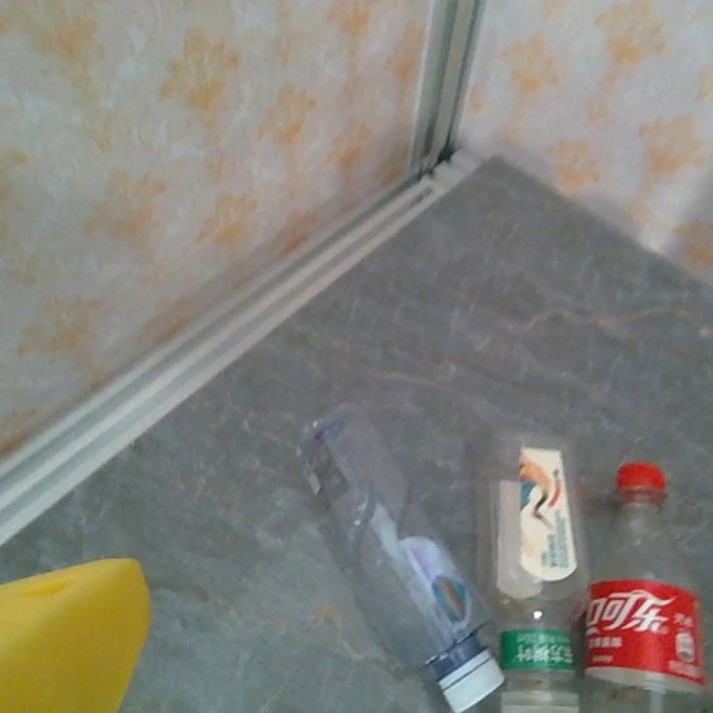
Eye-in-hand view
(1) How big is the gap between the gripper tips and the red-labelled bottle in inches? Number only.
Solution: 10.6
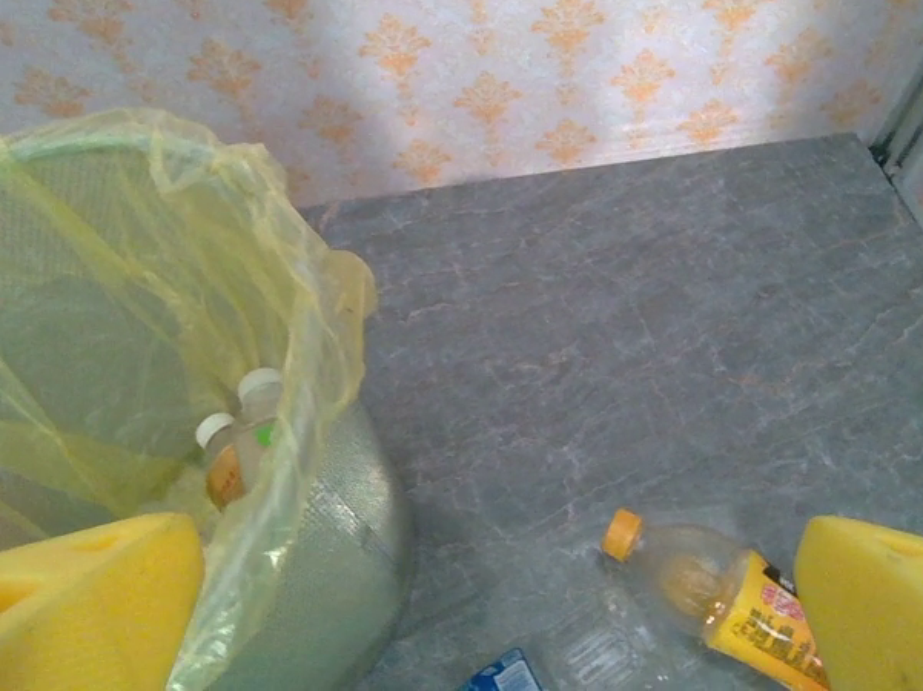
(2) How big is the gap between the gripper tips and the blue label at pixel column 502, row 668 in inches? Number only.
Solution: 11.8
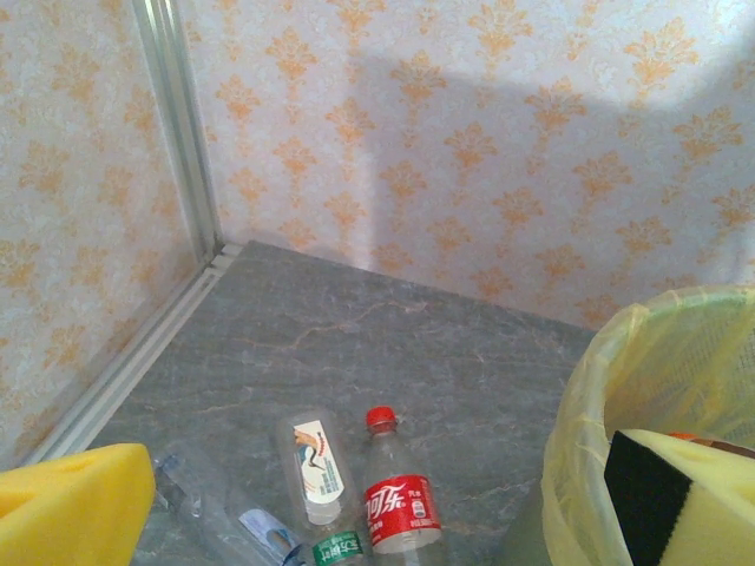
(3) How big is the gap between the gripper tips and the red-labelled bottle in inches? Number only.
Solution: 13.2
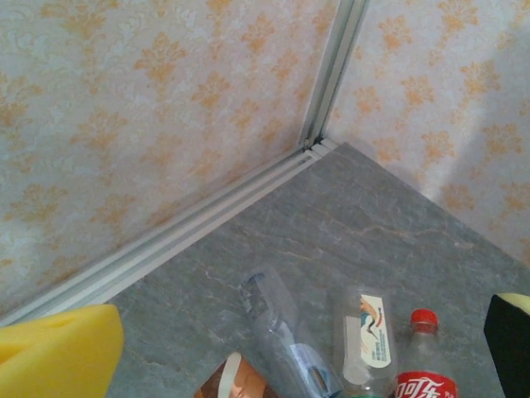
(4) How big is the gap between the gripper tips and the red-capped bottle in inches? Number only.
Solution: 13.6
